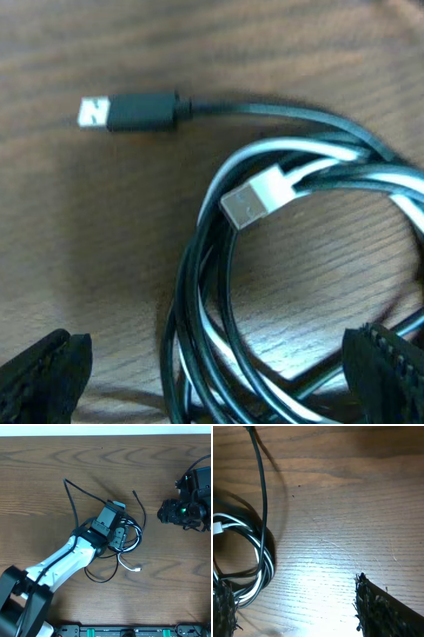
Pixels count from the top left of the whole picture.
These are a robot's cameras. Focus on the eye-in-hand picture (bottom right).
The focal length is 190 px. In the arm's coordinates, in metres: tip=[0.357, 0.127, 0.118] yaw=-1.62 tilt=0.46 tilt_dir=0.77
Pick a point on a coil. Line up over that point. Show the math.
Coil: pixel (236, 552)
Spot straight below the gripper: (329, 548)
Gap right in the image ~ -0.124 m
Gap up in the image ~ -0.015 m
Image right, in the arm's axes = (cos(yaw), sin(yaw)) = (cos(-1.62), sin(-1.62)) = (-0.049, -0.999)
Image up, in the arm's axes = (-sin(yaw), cos(yaw)) = (0.999, -0.049)
Move = gap right * image right + gap up * image up = -0.124 * (-0.049, -0.999) + (-0.015) * (0.999, -0.049) = (-0.009, 0.125) m
Goal = tip + move = (0.357, 0.127) + (-0.009, 0.125) = (0.348, 0.252) m
Length of the move = sqrt((-0.009)**2 + 0.125**2) = 0.125 m
Lined up before moving (within 0.02 m)? 0.125 >= 0.02, so no
